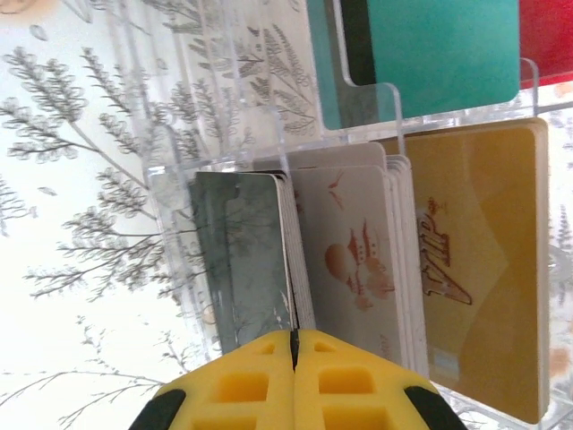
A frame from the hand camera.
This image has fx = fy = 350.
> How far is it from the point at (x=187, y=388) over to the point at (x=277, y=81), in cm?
That's roughly 13.0 cm.
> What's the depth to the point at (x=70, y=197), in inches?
Estimated at 4.7 in.
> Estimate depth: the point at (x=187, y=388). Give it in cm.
Close to 6.3 cm.
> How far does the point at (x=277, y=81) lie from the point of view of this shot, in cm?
Its depth is about 15.5 cm.
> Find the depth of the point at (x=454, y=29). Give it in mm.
Around 84 mm.
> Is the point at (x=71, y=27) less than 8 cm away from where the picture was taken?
no
